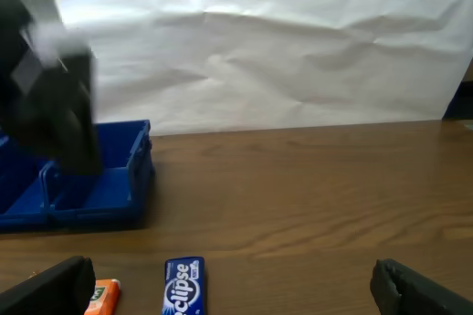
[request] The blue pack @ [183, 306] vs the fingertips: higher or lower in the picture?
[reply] The blue pack @ [183, 306] is lower in the picture.
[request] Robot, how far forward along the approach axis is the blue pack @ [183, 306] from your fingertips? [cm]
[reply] Approx. 9.0 cm.
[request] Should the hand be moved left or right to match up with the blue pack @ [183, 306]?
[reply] Left, no doubt.
